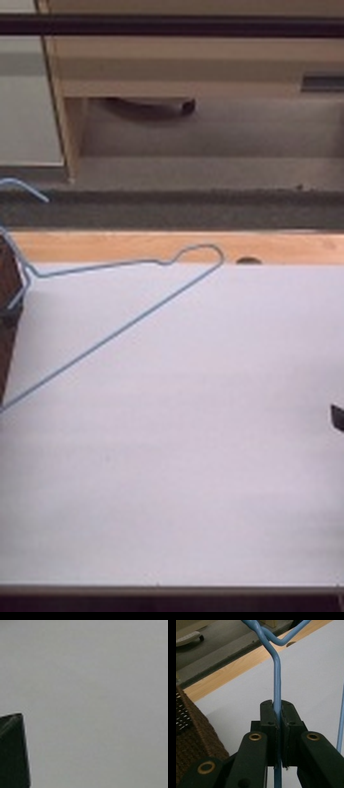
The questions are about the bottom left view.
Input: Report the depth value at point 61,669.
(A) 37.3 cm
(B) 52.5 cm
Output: (A) 37.3 cm
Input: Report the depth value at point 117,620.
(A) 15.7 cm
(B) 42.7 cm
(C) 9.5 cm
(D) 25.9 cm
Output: (B) 42.7 cm
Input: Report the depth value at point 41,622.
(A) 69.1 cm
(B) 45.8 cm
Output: (B) 45.8 cm
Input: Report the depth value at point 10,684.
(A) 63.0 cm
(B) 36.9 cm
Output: (B) 36.9 cm
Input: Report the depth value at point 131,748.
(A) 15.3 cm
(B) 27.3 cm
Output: (B) 27.3 cm
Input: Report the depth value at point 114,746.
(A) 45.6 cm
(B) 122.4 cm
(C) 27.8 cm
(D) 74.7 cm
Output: (C) 27.8 cm
